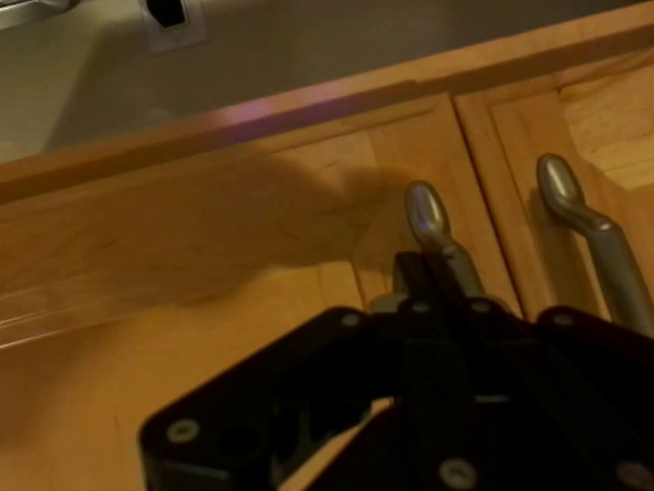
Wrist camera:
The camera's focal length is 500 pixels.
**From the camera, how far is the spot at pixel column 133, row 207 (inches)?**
Approximately 8.1 inches.

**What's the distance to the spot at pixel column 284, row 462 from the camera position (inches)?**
The spot at pixel column 284, row 462 sits about 3.8 inches away.

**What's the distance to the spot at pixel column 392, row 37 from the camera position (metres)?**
0.580 metres, roughly.

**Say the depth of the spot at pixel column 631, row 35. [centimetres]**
Roughly 20.9 centimetres.

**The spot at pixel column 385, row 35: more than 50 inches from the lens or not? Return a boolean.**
False

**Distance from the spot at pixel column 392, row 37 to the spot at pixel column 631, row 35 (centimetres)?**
It's about 40.5 centimetres.

